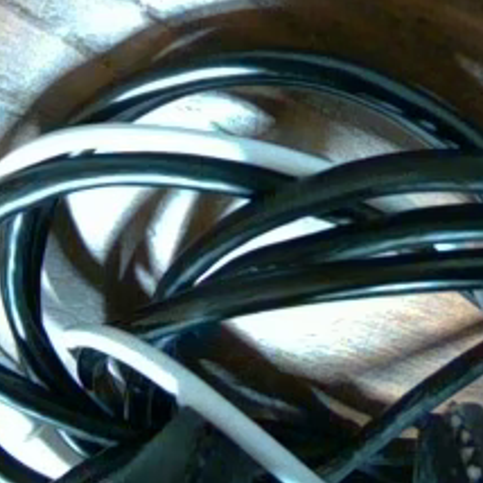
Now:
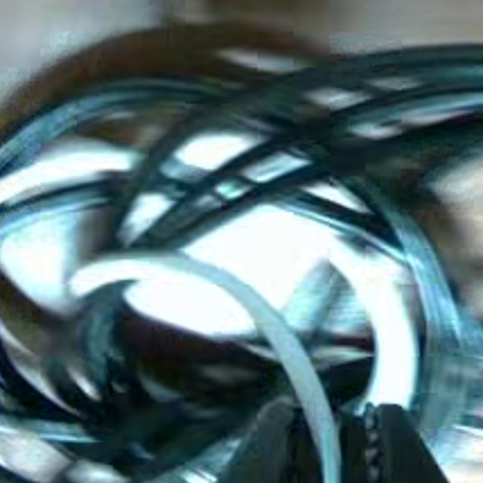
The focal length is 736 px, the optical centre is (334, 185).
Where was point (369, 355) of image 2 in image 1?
hidden
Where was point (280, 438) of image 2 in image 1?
on the gripper
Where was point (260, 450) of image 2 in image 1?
on the gripper
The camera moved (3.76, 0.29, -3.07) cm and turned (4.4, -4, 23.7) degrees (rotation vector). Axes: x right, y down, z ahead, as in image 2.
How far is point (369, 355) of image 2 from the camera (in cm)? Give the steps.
Same point in image 1: hidden, so can't triangulate
Estimated depth ~ 14.7 cm
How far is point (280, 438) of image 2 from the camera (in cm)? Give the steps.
Same point in image 1: it moves with the camera, so can't triangulate
Estimated depth ~ 8.2 cm
